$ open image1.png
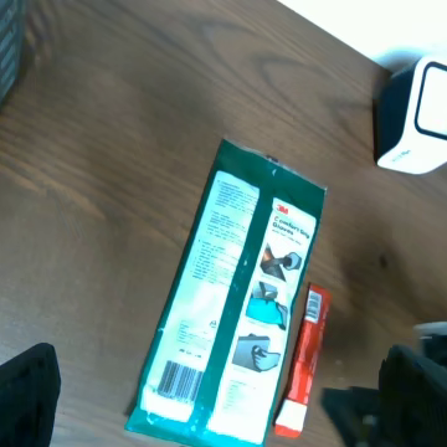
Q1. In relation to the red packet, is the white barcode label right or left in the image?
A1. left

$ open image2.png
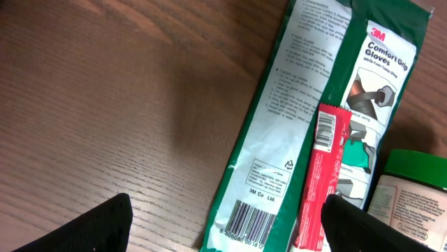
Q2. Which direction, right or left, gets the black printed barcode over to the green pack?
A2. right

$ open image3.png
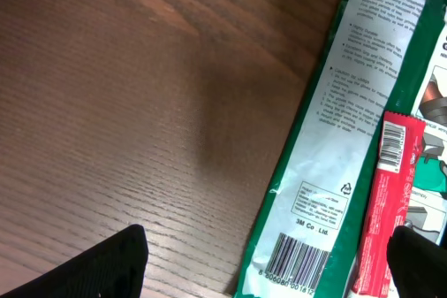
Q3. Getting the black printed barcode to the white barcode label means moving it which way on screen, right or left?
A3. right

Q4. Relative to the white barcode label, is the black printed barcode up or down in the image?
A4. down

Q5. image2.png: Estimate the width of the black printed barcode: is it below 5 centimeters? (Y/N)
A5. Y

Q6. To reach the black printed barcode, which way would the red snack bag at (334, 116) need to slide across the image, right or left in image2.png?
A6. left

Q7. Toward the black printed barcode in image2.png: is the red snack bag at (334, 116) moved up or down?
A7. down

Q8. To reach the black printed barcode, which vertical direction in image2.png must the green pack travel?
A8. down

